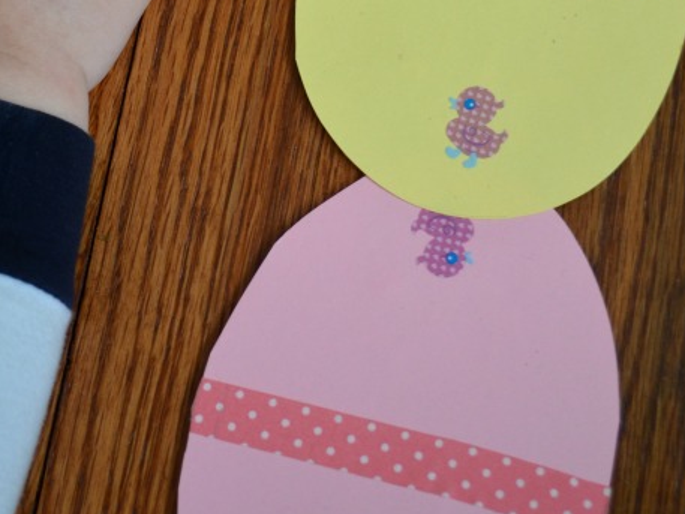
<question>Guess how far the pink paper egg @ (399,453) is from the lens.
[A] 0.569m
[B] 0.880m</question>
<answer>A</answer>
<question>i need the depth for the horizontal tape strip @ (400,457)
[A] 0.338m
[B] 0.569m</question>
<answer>B</answer>
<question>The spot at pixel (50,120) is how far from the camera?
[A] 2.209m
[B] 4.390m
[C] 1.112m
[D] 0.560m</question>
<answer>D</answer>
